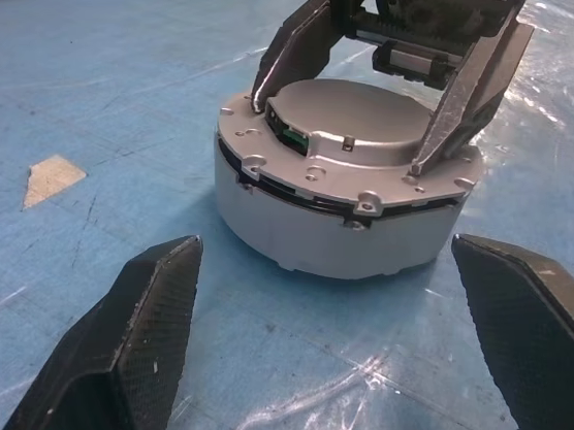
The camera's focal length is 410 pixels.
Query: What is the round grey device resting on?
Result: A scuffed blue surface.
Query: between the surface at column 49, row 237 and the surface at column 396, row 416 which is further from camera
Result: The surface at column 49, row 237 is more distant.
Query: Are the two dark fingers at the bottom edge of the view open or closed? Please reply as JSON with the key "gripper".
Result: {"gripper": "open"}
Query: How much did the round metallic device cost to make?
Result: Can't tell from the photo.
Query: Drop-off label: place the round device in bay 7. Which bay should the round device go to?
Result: Bay 7.
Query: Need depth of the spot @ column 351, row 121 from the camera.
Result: 13.4cm, roughly.
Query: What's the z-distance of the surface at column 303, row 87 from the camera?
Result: Approximately 15.4cm.
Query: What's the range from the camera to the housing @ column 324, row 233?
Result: It's roughly 12.2cm from the lens.
